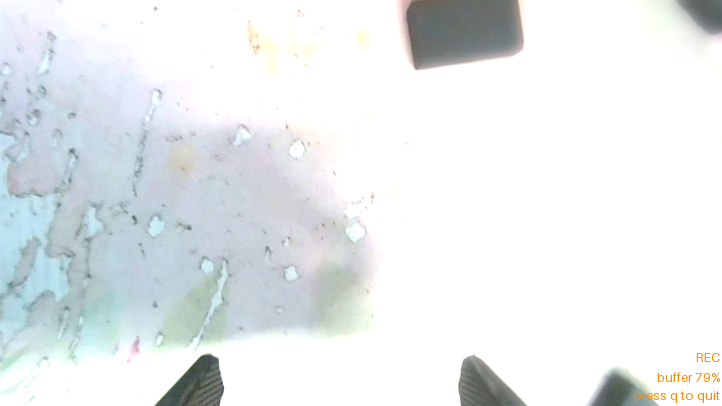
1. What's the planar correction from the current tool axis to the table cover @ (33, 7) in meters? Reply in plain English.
Pointing the fingers straight at the table cover @ (33, 7) calls for a shift of 0.121 meters left and 0.081 meters up.
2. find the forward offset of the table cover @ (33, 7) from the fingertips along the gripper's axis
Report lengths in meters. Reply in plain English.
Measured along the approach axis, the fingertips are short of the table cover @ (33, 7) by 0.079 meters.
